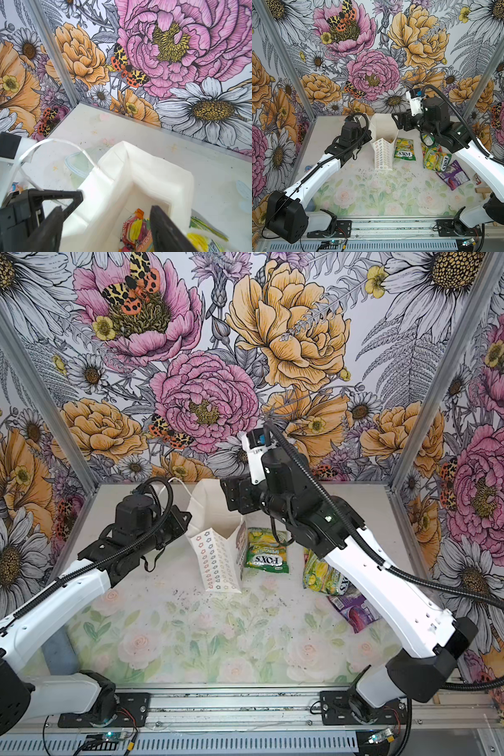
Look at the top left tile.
- remaining stroke from the jaw tips to the orange snack at 136,229 (cm): 14
- left or right from the jaws to the orange snack at 136,229: right
- Gripper-view vertical move to the orange snack at 136,229: down
